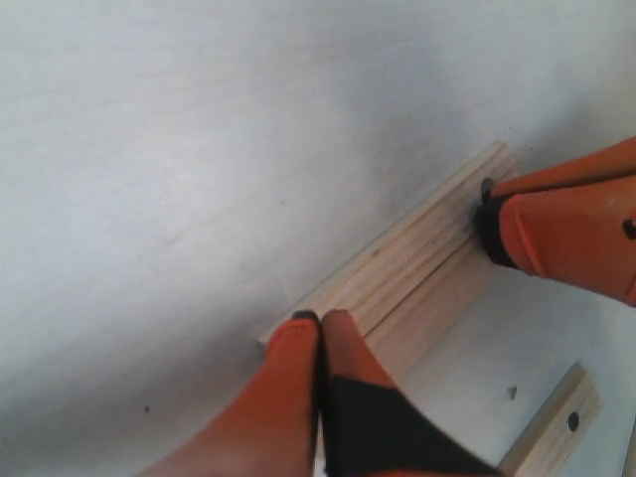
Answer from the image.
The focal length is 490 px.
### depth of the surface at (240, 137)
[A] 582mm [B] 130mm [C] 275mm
B

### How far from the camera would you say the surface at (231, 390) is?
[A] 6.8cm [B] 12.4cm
B

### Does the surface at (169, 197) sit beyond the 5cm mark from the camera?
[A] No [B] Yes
B

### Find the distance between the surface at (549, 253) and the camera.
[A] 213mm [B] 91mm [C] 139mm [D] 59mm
C

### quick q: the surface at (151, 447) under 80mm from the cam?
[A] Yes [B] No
B

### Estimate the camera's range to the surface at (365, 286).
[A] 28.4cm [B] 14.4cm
B

